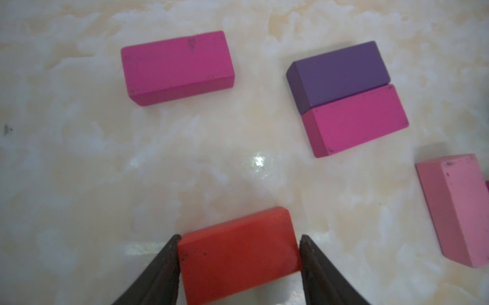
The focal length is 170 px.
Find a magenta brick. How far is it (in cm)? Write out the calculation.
Location: (177, 67)
Opposite edges: (125, 78), (230, 58)
Span in pixels = sqrt((230 - 125)^2 + (78 - 58)^2) = 107 px
Actual span: about 5.9 cm
Depth = focal length * actual span / span in pixels = 170 * 5.9 / 107 = 9.4 cm
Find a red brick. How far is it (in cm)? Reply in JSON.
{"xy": [238, 254], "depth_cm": 8.5}
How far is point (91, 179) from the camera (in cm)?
9.8
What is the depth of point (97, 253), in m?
0.093
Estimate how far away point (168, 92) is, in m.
0.098
